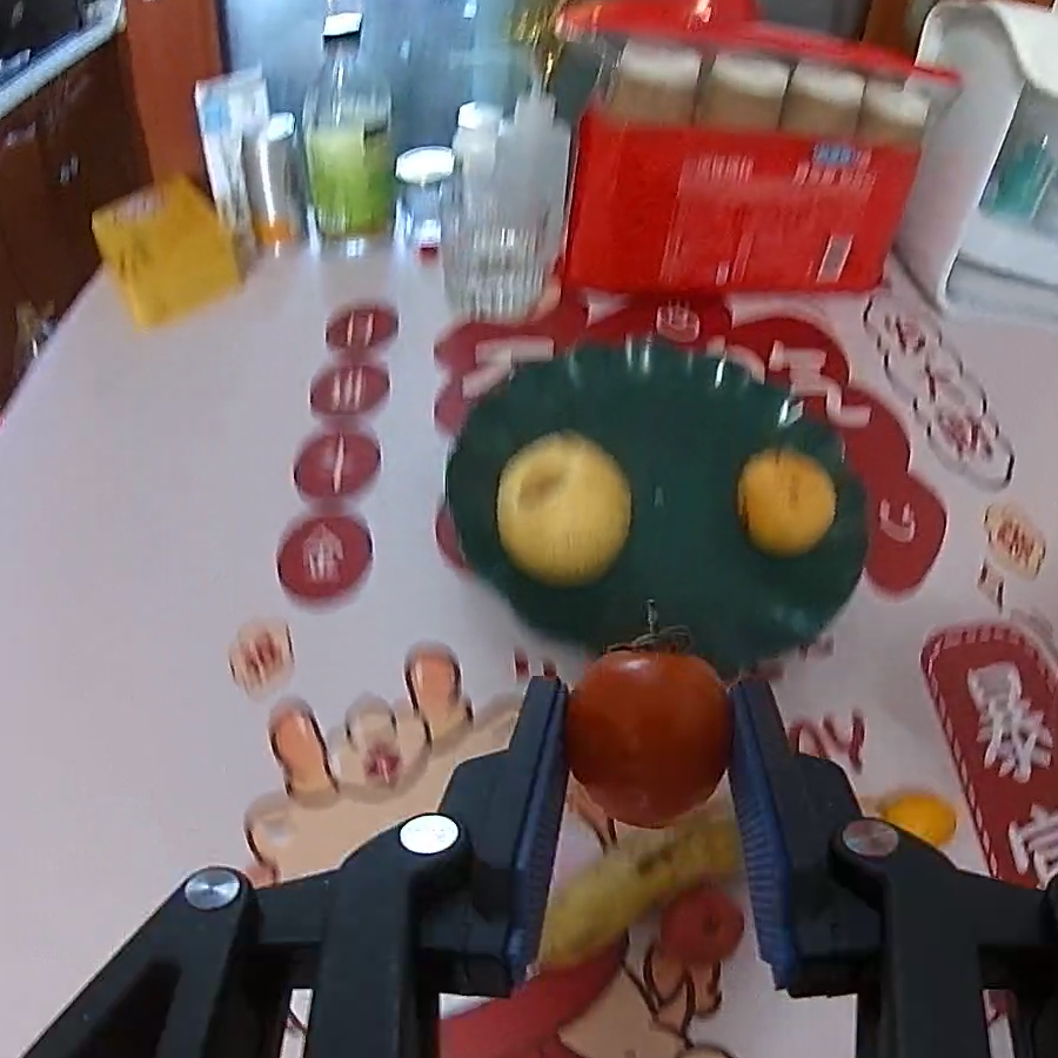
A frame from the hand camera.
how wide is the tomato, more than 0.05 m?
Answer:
No
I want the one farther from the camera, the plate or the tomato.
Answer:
plate
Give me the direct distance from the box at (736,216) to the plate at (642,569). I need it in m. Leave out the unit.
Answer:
0.284
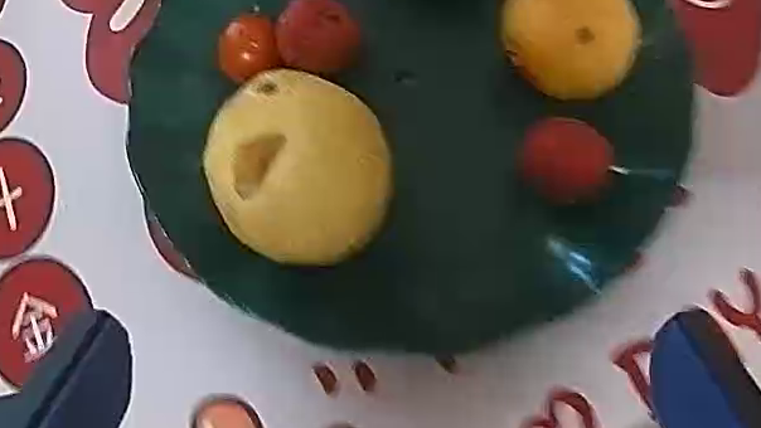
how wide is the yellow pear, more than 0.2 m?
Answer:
No
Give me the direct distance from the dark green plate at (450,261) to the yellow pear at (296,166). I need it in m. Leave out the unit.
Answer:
0.075
